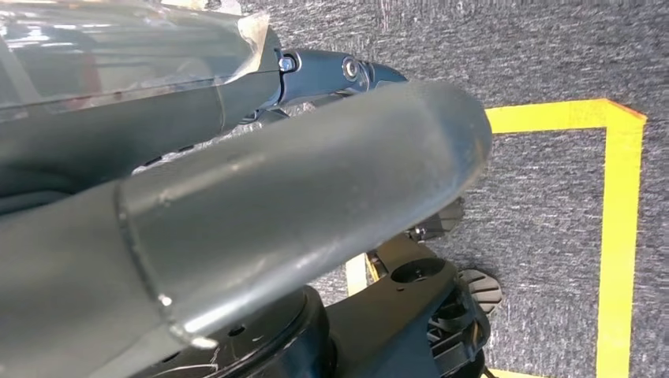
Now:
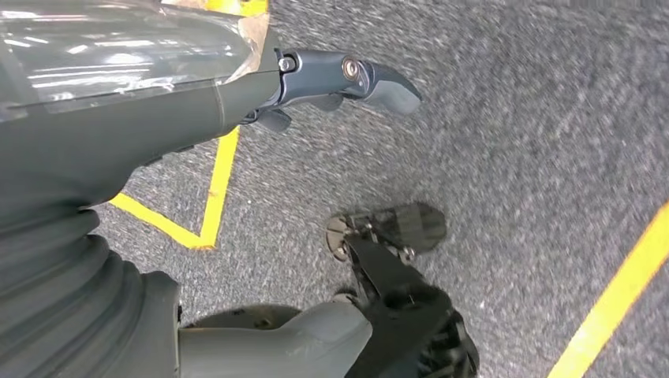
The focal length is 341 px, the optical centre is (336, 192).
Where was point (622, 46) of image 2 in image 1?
out of view
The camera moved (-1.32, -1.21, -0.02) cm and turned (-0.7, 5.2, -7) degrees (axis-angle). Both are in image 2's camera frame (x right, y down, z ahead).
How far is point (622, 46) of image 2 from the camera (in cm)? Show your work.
Same point in image 1: out of view, so can't triangulate
Estimated depth ≈ 17.6 cm
